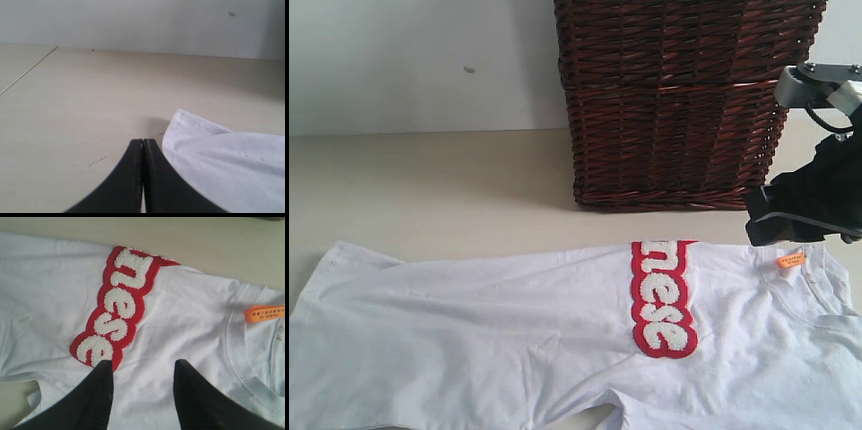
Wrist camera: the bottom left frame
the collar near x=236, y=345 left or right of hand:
right
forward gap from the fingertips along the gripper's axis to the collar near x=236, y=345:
0.120 metres
